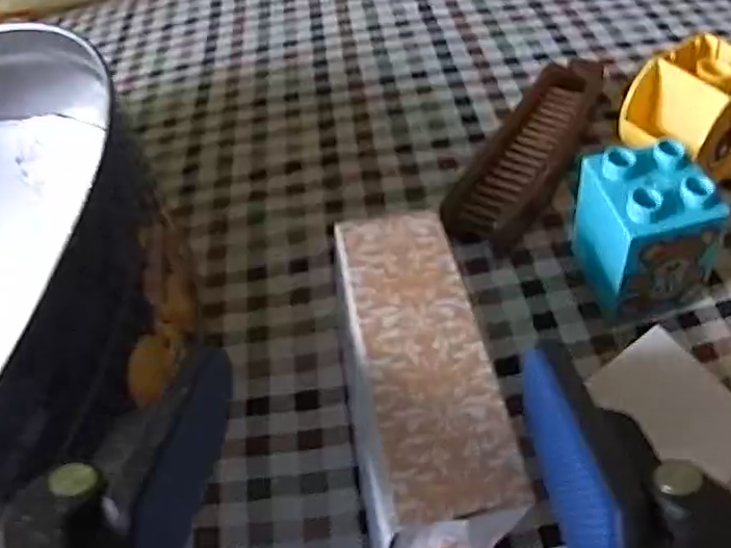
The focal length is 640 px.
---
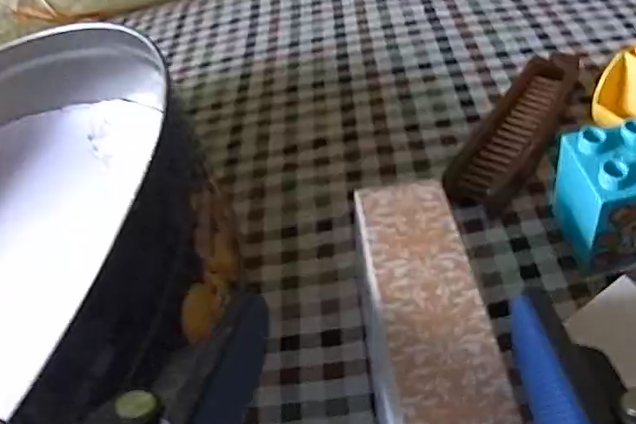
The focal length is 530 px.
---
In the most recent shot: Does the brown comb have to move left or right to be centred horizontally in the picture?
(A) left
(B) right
A
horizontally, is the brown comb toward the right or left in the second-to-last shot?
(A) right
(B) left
A
